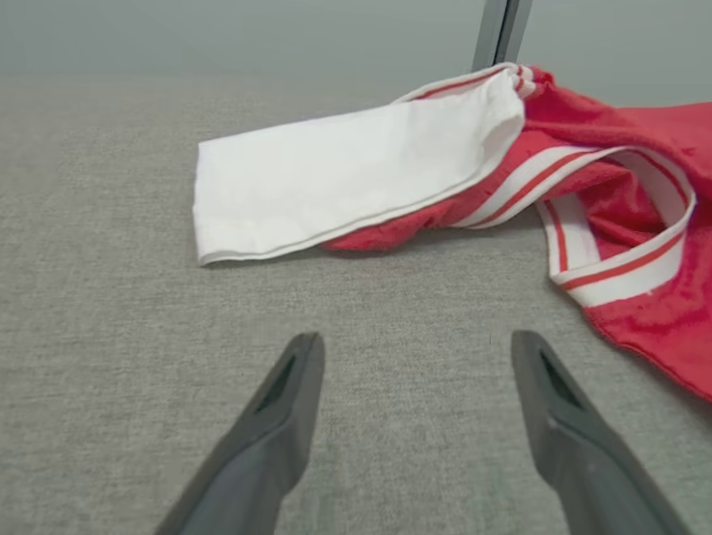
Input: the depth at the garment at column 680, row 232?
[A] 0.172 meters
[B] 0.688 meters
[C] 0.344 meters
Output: A
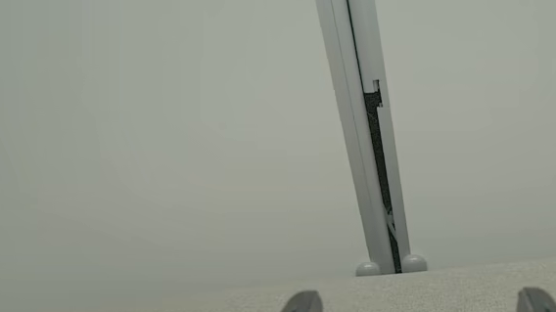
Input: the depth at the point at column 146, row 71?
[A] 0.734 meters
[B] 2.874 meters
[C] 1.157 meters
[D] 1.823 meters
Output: A
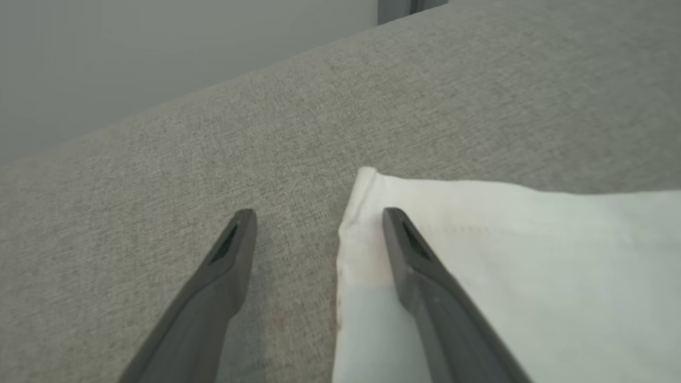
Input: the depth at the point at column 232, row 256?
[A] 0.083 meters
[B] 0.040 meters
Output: A
